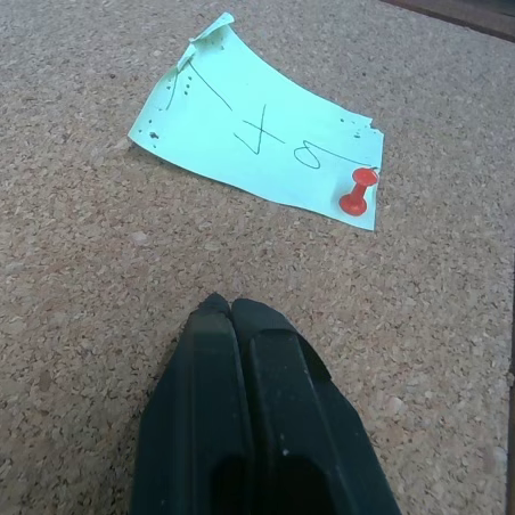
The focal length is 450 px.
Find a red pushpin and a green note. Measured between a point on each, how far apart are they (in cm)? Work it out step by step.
Red pushpin: pixel (358, 190), depth ≈ 12.7 cm
Green note: pixel (255, 138), depth ≈ 14.3 cm
Gap across the image ≈ 3.3 cm
Depth gap = 14.3 − 12.7 = 1.6 cm
Straight-line distance = √(gap across the image² + depth gap²) = √(3.3² + 1.6²) = 3.7 cm
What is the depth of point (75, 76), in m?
0.15
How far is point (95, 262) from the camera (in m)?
0.11
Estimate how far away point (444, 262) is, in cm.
12.5
